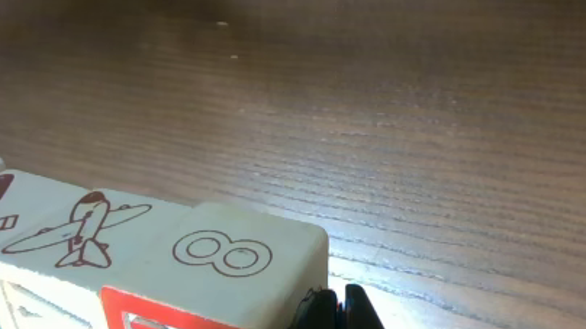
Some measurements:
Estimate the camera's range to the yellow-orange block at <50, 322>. 9.5 cm
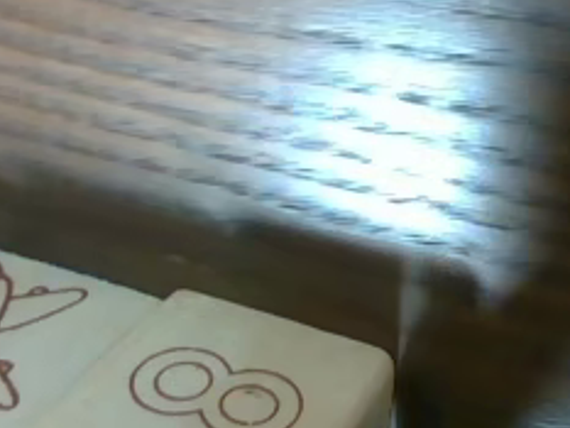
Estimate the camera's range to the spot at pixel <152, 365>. 9.1 cm
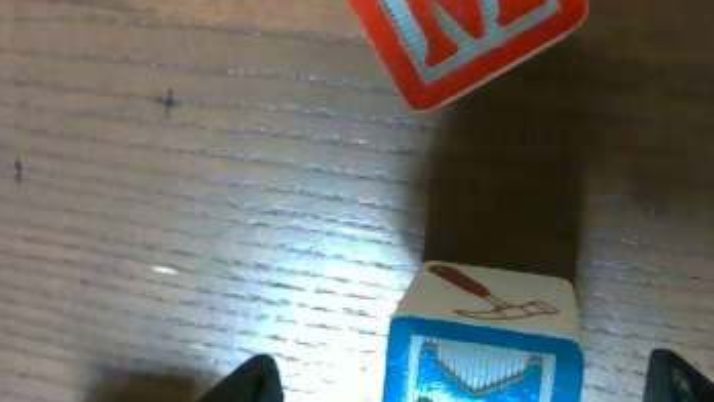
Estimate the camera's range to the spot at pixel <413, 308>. 10.6 cm
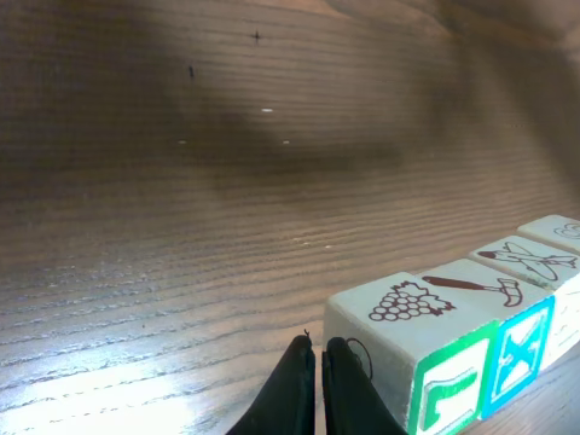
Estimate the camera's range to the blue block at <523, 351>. 9.9 cm
